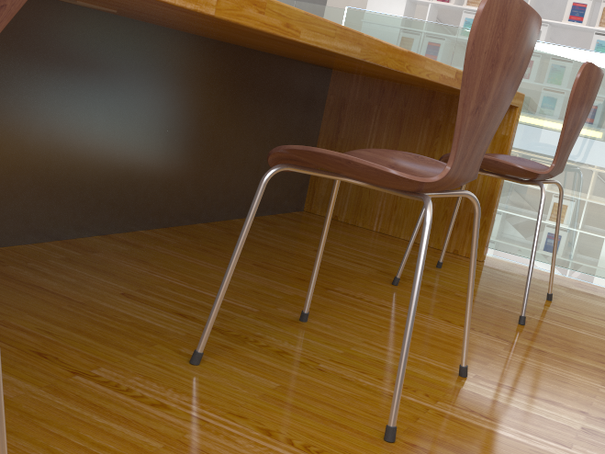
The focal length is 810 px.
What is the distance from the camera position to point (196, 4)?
1.03 metres

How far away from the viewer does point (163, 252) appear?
82.5 inches

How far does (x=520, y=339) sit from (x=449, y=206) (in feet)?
3.33

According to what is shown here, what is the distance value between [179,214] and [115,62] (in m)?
0.57

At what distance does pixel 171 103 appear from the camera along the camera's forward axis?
2.25m

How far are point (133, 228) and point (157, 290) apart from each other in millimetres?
532

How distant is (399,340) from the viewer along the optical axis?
5.74 ft

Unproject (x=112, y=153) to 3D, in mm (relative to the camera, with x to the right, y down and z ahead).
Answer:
(-482, -186, 2089)

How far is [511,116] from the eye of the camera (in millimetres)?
2782

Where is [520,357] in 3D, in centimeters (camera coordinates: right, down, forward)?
(49, 29, 181)

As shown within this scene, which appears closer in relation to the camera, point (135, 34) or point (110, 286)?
point (110, 286)

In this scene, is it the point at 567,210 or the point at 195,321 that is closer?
the point at 195,321

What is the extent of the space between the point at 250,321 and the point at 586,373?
0.75 meters

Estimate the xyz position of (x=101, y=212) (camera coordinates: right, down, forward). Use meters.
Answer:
(-0.52, -0.04, 2.11)

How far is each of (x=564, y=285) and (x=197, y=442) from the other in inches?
76.4

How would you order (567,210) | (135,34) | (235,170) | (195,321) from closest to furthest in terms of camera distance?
(195,321) → (135,34) → (235,170) → (567,210)

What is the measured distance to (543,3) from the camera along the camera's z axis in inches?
416

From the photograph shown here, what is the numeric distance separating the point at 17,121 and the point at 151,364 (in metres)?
0.73

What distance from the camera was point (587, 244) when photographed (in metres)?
2.85

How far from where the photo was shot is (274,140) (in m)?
2.82

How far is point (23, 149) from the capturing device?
5.98ft

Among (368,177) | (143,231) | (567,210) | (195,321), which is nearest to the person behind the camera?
(368,177)

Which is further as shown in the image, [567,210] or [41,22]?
[567,210]
